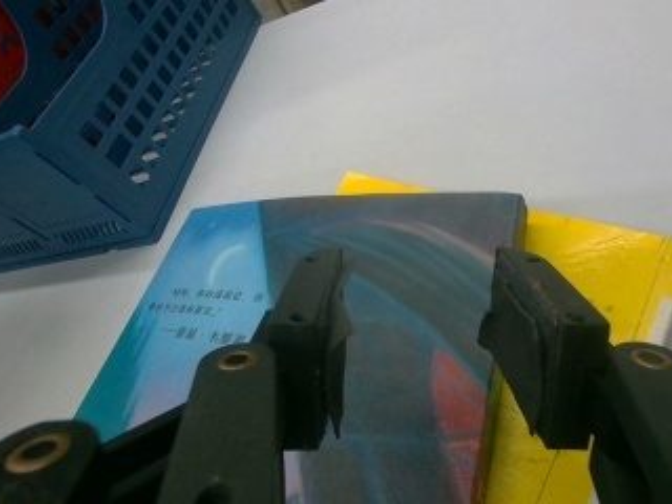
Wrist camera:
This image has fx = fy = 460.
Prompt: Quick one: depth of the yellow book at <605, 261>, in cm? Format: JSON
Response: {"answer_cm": 14.0}

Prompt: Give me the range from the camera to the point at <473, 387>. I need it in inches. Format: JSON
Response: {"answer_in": 4.8}

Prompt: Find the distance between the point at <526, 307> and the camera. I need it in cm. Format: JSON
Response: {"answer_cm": 8.0}

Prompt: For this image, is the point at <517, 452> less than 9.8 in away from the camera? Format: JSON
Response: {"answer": true}

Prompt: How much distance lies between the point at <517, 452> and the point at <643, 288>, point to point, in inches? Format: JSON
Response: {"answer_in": 2.5}

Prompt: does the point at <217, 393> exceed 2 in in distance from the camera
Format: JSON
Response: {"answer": true}

